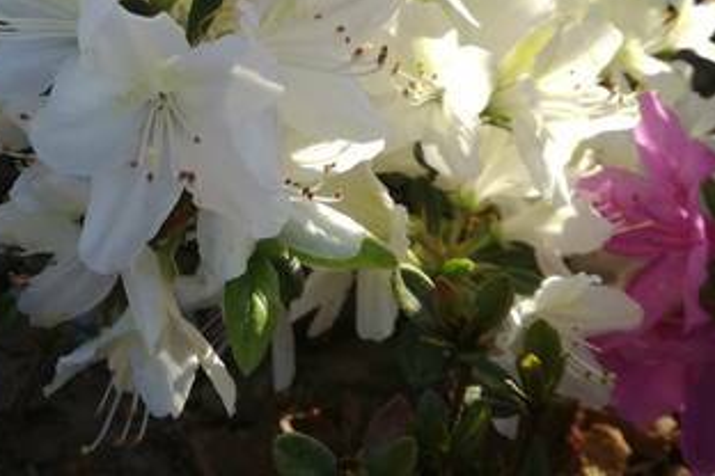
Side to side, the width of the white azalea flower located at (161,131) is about 0.060 meters.
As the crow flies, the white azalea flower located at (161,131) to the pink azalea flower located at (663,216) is 0.192 meters.
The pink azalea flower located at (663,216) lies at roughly 0.633 meters from the camera.
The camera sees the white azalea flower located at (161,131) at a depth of 0.508 meters.
